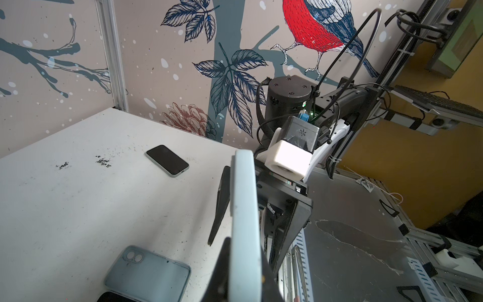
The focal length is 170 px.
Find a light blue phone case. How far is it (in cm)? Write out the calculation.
Position in the image: (150, 278)
Edge pixels: (113, 265), (184, 290)
Apparent span = √((184 - 113)² + (290 - 265)²) = 75 px
Physical span ≈ 15.1 cm
Distance from the camera = focal length · physical span / apparent span = 170 · 15.1 / 75 = 34.2 cm
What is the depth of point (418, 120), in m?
0.596
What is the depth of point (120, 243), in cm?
37.6
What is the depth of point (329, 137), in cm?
32.4
